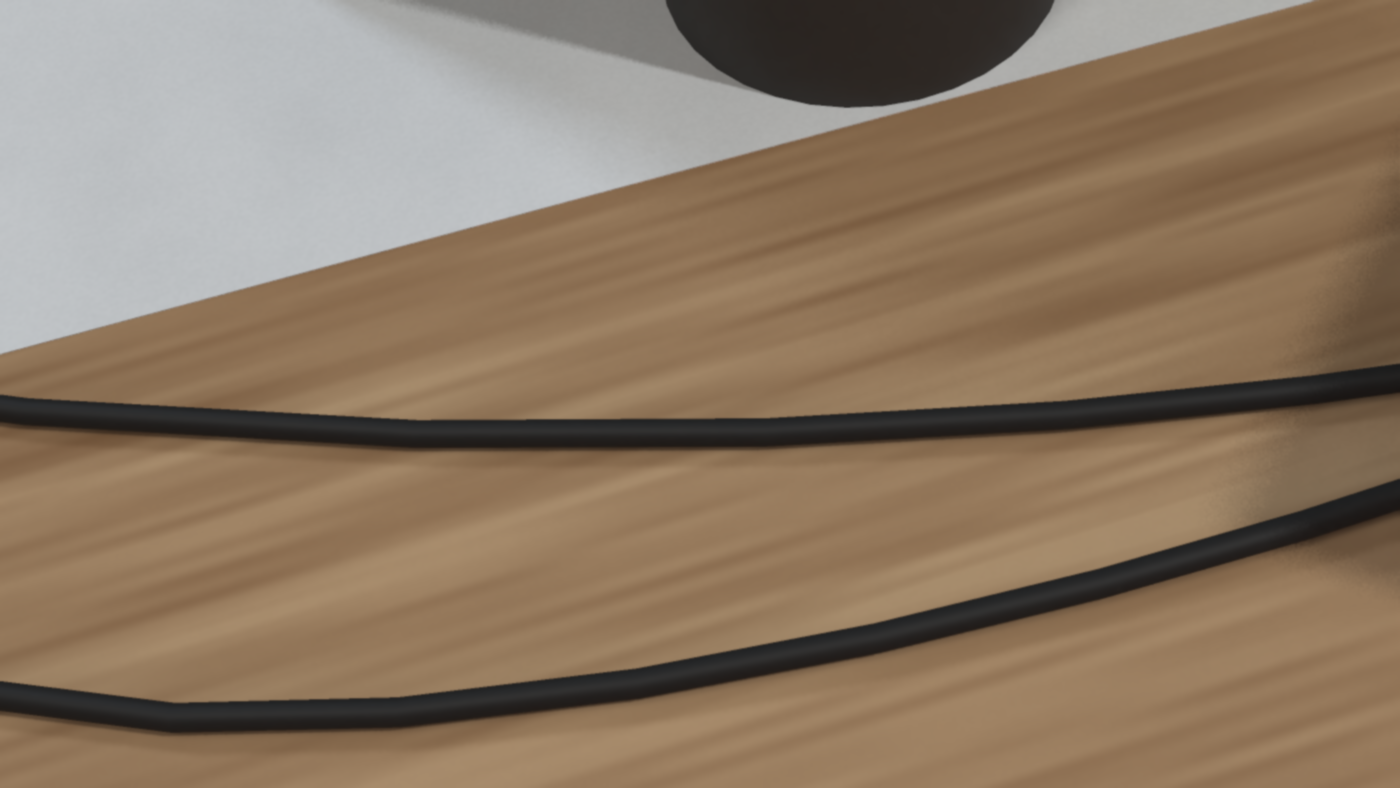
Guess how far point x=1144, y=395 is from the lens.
288 mm.

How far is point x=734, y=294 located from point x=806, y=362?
15 mm.

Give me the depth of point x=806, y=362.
300 mm.

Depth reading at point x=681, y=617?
279 mm.

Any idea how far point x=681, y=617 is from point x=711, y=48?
92 mm.

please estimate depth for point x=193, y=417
299 mm.

